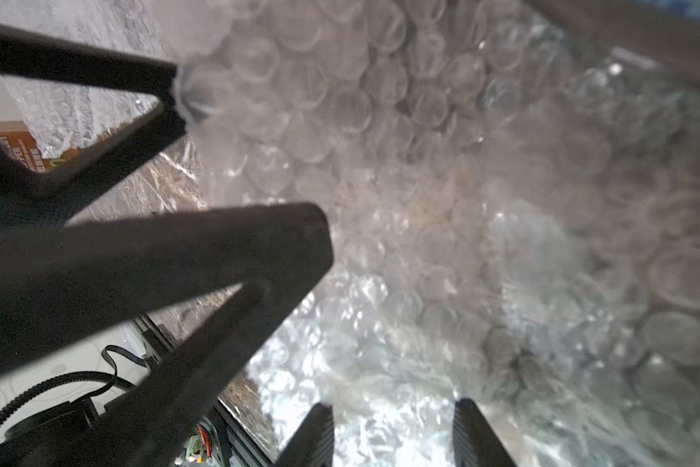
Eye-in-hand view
If you want to line up with the bubble wrap located at (590, 224), is it a left or a right move?
A: left
B: right
Answer: B: right
